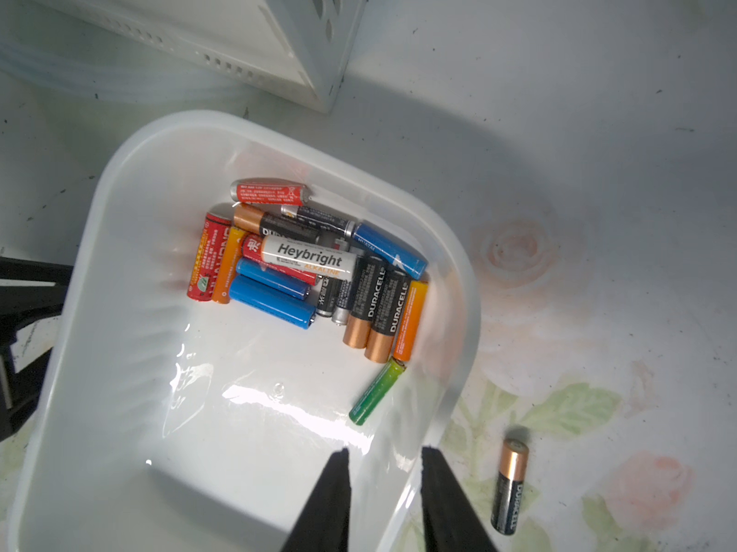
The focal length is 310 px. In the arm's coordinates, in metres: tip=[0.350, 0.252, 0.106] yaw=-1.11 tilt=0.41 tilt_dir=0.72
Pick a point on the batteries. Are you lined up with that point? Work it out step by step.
Batteries: pixel (310, 268)
Spot straight below the gripper: (393, 366)
Offset right in the image ~ -0.043 m
Offset up in the image ~ 0.053 m
Image right, in the arm's axes = (cos(yaw), sin(yaw)) = (cos(-1.11), sin(-1.11)) = (0.445, -0.896)
Image up, in the arm's axes = (-sin(yaw), cos(yaw)) = (0.896, 0.445)
Move = offset right * image right + offset up * image up = -0.043 * (0.445, -0.896) + 0.053 * (0.896, 0.445) = (0.028, 0.062) m
New position = tip + move = (0.350, 0.252) + (0.028, 0.062) = (0.378, 0.314) m
Distance to move = sqrt(0.028**2 + 0.062**2) = 0.068 m
Lined up (within 0.02 m)? 0.068 >= 0.02, so no
